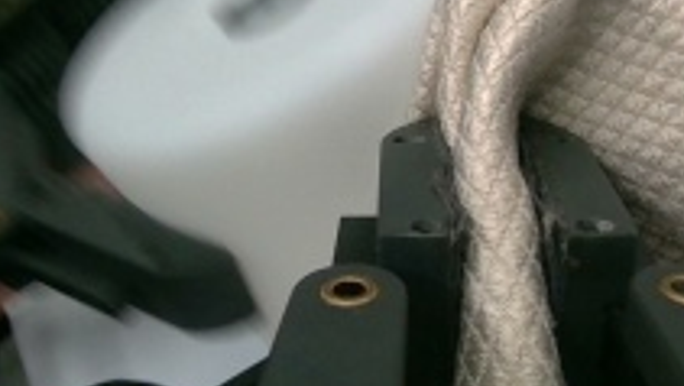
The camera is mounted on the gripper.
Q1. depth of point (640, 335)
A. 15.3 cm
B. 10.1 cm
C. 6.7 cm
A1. C

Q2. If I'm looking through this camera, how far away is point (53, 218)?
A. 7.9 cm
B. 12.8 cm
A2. B

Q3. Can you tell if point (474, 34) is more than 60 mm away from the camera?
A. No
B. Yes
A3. B

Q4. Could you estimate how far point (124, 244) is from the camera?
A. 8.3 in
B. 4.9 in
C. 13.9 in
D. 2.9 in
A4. B

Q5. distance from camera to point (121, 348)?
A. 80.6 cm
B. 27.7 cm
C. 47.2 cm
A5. B

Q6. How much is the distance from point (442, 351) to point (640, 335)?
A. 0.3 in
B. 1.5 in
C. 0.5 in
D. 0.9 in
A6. D

